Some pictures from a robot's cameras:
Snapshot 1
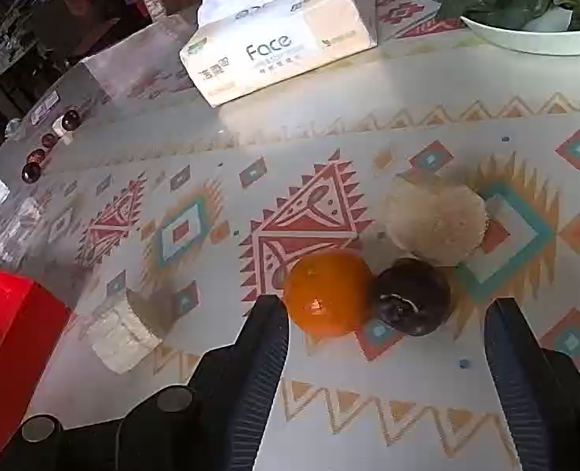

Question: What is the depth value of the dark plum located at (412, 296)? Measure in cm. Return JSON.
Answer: {"result_cm": 15.5}

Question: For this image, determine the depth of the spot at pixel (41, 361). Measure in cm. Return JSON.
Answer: {"result_cm": 28.4}

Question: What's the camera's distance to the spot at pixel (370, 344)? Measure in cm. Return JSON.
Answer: {"result_cm": 17.8}

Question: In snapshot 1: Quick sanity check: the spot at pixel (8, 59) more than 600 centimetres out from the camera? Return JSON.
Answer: {"result": false}

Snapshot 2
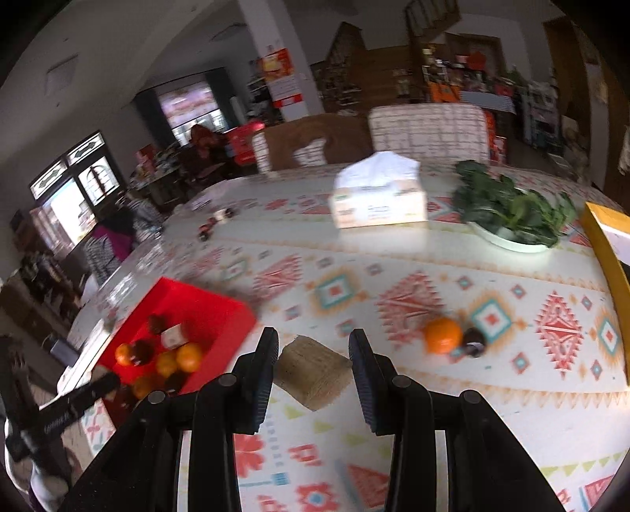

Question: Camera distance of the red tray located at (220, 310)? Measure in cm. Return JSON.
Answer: {"result_cm": 31.8}

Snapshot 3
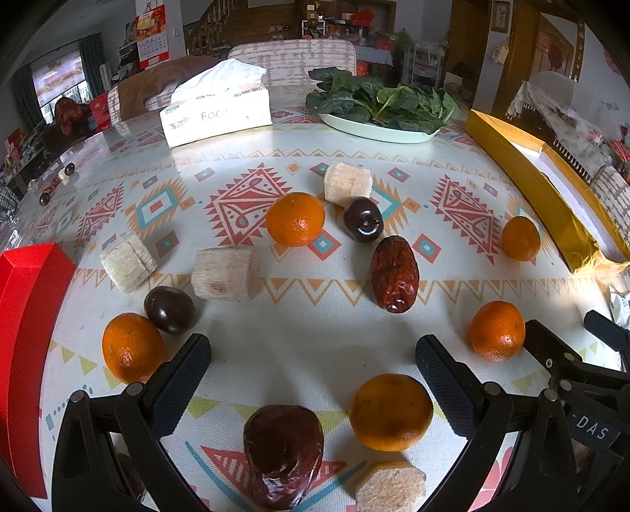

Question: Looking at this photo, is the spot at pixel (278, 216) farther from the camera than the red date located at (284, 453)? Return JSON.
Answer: {"result": true}

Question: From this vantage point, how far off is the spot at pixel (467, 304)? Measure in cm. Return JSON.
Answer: {"result_cm": 12.8}

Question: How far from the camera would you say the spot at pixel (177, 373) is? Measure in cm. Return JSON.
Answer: {"result_cm": 7.5}

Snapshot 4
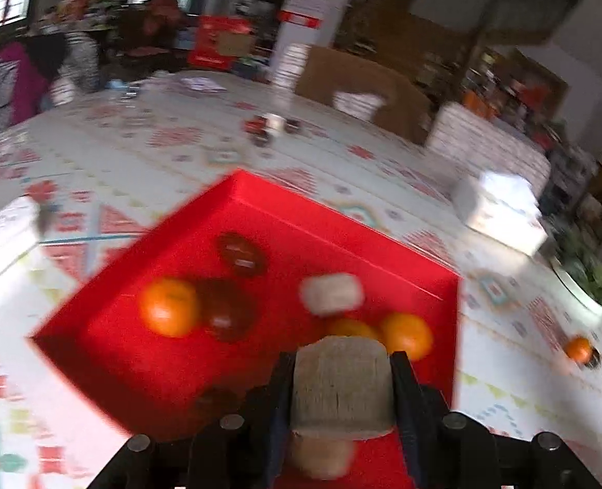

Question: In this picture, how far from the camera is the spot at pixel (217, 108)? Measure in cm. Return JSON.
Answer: {"result_cm": 53.7}

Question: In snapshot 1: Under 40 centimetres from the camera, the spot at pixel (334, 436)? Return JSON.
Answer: {"result": true}

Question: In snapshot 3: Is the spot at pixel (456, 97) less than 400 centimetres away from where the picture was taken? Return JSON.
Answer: {"result": true}

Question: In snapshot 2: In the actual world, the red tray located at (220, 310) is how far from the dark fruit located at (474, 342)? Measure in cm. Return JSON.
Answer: {"result_cm": 30.7}

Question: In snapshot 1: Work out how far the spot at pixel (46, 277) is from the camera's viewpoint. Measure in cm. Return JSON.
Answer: {"result_cm": 36.1}

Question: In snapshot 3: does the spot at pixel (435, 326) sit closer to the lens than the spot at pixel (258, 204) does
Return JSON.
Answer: {"result": true}

